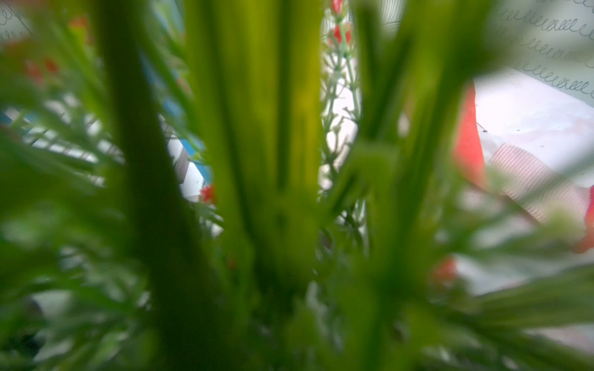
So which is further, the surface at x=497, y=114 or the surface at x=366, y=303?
surface at x=497, y=114
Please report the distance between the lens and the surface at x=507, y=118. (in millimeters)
227
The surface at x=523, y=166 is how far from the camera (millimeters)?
172
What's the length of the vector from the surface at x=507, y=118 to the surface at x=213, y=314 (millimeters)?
323
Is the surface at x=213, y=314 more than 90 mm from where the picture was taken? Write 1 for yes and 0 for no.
0
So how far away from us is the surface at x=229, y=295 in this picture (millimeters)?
74
